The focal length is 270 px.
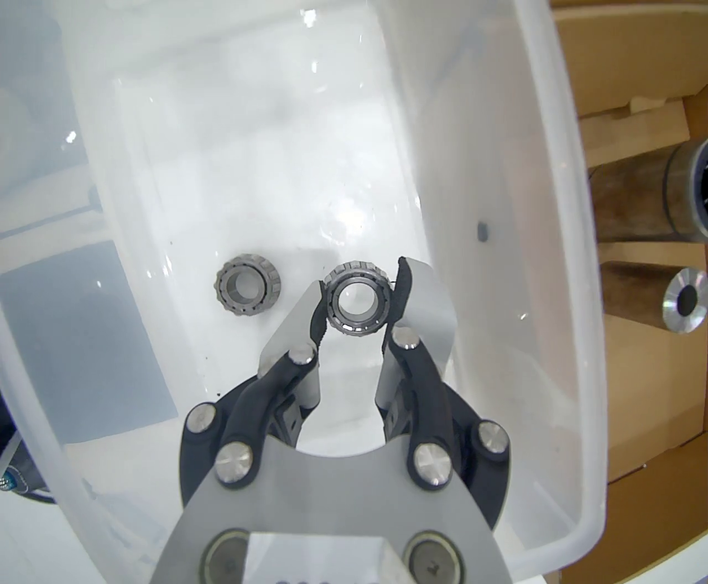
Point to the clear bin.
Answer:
(552,332)

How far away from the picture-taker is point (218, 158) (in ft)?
0.528

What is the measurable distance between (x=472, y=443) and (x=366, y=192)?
0.456 feet

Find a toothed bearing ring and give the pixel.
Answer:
[356,309]

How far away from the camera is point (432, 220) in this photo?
6.39 inches

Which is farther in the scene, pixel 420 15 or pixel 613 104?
pixel 613 104

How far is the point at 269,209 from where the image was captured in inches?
6.51

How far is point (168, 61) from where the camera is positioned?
0.153m

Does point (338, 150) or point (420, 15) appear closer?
point (420, 15)

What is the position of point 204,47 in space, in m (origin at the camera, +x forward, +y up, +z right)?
(0.152, 0.141, -0.086)

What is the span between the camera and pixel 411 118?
154 millimetres

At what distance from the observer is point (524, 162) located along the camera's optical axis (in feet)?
0.272

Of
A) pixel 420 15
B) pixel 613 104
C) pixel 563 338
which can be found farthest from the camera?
pixel 613 104

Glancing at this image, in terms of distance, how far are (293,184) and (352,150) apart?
0.041 meters

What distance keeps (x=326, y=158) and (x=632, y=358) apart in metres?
0.266

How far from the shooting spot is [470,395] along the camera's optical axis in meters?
0.179

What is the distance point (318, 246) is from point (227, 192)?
0.065 meters

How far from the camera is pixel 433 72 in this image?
120 millimetres

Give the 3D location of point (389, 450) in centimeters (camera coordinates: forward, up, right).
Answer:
(6.0, -4.0, 1.0)
